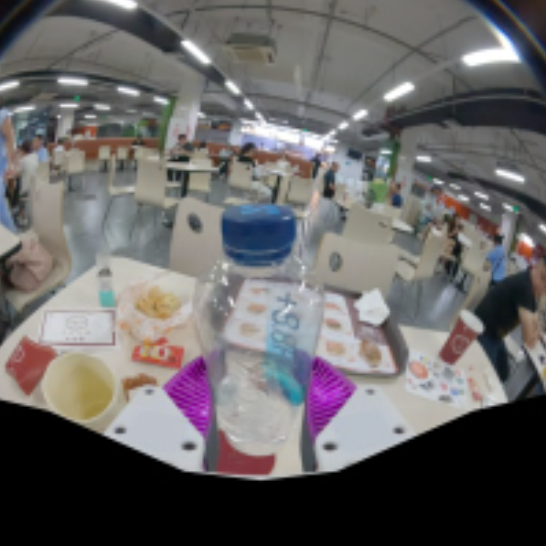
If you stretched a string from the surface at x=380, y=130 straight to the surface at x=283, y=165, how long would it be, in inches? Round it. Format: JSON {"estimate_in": 137}
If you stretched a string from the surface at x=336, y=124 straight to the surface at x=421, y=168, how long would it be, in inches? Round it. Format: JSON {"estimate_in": 120}
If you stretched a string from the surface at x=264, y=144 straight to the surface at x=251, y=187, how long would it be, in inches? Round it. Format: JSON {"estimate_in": 163}
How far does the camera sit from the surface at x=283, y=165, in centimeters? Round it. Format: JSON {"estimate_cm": 581}
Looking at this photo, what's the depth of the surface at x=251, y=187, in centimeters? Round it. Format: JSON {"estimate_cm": 345}
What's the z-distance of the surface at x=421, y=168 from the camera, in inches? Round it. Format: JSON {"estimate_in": 234}
